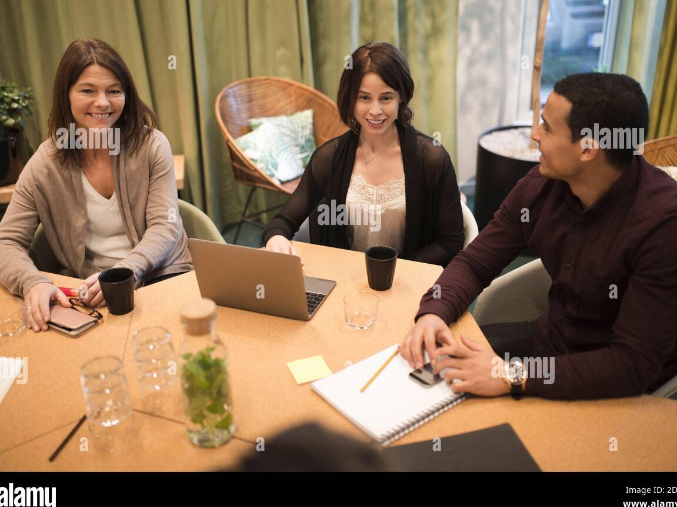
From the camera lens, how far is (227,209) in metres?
3.83

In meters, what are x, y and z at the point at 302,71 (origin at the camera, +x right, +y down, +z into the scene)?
(-0.22, -1.12, 3.57)

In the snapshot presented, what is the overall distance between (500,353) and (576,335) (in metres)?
0.24

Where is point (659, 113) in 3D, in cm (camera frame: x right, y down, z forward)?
(160, -70, 286)

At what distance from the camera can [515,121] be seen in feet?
13.7

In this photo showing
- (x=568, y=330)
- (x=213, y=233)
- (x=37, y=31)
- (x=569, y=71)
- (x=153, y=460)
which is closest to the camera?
(x=153, y=460)

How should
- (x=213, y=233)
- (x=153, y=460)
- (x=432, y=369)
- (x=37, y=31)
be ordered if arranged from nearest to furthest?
1. (x=153, y=460)
2. (x=432, y=369)
3. (x=213, y=233)
4. (x=37, y=31)

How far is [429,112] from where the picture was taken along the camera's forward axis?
3808mm

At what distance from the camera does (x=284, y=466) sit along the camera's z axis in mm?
1020

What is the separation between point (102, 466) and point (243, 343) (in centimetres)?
41

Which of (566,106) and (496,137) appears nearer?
(566,106)

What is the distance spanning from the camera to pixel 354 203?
2100 millimetres

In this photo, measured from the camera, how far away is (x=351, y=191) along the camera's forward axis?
2.11m

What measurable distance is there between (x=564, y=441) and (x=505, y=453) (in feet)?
0.39

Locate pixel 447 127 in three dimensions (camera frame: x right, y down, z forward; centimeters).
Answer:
(72, -83, 380)

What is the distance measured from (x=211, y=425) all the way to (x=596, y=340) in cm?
94

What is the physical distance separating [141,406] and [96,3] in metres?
2.72

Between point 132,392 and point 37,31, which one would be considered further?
point 37,31

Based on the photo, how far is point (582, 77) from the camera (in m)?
1.29

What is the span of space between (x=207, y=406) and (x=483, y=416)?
52cm

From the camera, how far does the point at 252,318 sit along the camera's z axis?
4.79ft

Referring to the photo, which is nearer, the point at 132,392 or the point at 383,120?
the point at 132,392

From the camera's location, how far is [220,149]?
12.0 ft
